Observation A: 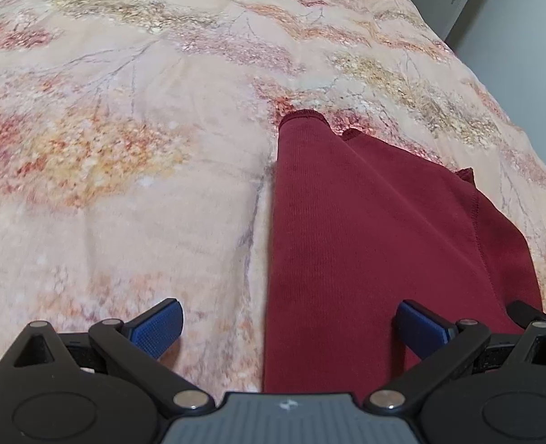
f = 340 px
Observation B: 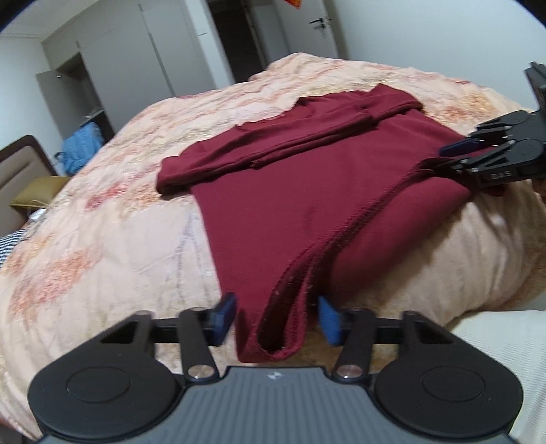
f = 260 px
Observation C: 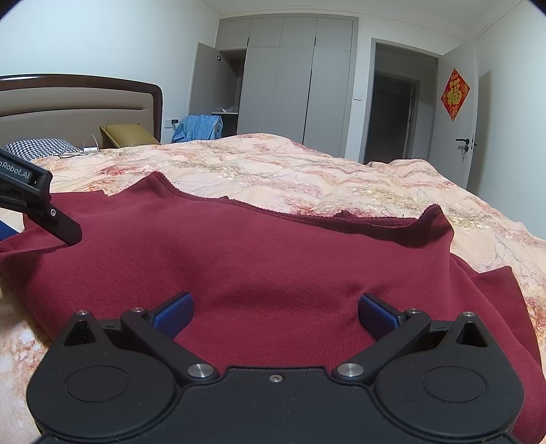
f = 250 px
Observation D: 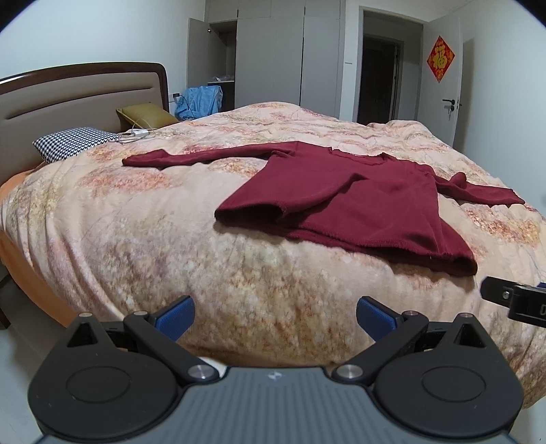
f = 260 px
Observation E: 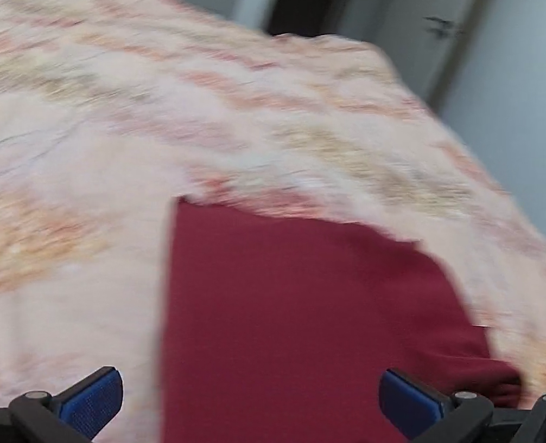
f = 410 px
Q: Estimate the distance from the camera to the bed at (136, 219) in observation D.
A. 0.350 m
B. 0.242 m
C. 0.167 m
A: A. 0.350 m
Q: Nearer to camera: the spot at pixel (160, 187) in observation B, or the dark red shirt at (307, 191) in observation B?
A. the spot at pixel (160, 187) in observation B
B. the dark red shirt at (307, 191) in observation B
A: B. the dark red shirt at (307, 191) in observation B
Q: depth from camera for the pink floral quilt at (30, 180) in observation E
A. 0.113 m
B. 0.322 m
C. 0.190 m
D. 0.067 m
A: B. 0.322 m
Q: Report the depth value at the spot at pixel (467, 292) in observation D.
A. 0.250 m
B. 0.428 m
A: A. 0.250 m
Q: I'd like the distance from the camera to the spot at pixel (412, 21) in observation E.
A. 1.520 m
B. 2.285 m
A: B. 2.285 m
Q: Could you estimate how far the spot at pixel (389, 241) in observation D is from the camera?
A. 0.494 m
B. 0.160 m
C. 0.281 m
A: C. 0.281 m
